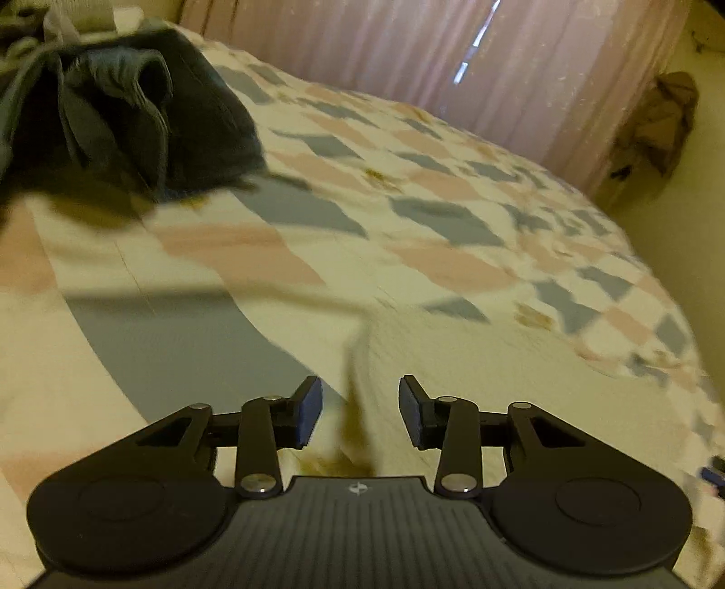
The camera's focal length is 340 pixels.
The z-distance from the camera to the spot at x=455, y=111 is 155 cm.
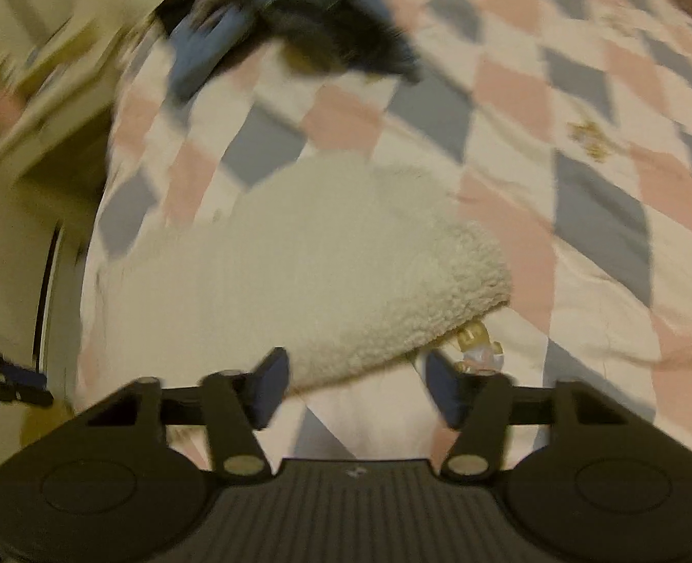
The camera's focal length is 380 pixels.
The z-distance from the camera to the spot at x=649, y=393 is 27 cm.
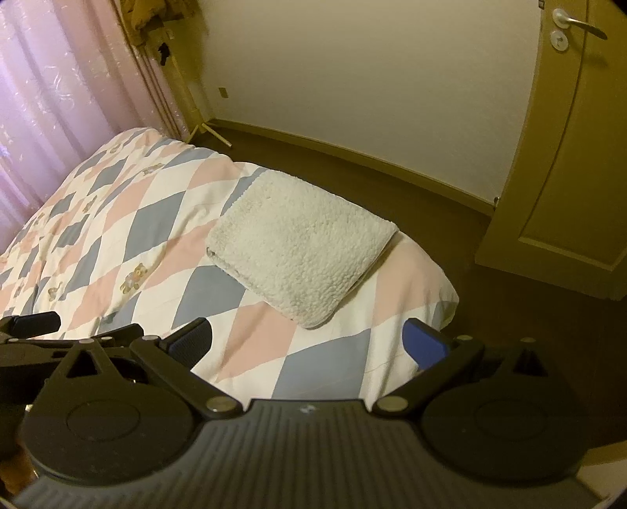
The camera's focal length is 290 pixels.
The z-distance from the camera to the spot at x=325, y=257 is 46 cm.
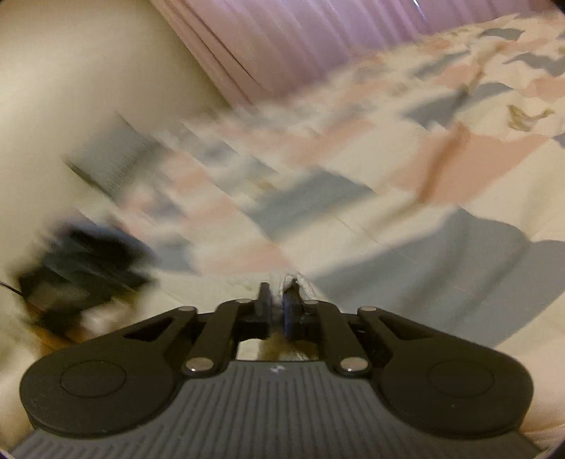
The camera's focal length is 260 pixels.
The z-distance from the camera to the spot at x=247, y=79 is 163 cm.
